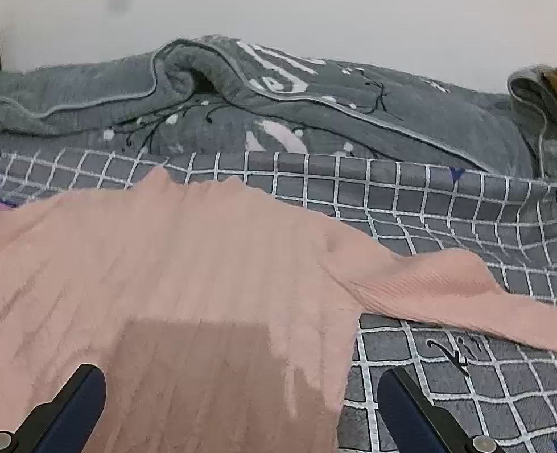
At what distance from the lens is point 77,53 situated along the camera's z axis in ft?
2.785

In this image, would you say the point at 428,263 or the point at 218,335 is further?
the point at 428,263

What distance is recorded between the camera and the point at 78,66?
0.637 metres

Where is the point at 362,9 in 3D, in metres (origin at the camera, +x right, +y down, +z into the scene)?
(0.216, -0.536, 0.726)

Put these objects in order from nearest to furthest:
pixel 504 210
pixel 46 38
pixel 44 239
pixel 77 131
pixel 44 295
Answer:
pixel 44 295 < pixel 44 239 < pixel 504 210 < pixel 77 131 < pixel 46 38

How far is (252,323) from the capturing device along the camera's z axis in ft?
0.850

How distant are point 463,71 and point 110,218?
86.3 centimetres

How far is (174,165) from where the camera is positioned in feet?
1.671

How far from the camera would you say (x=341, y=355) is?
0.778 ft

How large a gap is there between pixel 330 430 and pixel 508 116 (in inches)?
25.96

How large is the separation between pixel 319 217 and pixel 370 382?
235 mm

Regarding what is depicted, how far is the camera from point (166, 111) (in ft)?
1.704

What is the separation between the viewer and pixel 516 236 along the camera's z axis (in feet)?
1.503

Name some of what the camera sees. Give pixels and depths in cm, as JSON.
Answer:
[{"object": "rumpled grey-green quilt", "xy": [292, 111], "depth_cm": 51.6}, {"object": "grey checked blanket", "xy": [503, 413], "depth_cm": 19.4}, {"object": "pink sweater", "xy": [167, 295], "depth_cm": 27.3}]

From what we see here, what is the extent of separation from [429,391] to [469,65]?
0.843 metres

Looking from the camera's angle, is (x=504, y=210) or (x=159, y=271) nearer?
(x=159, y=271)

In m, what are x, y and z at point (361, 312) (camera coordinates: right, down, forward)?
(0.072, 0.072, 0.289)

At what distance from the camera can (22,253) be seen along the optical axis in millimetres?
287
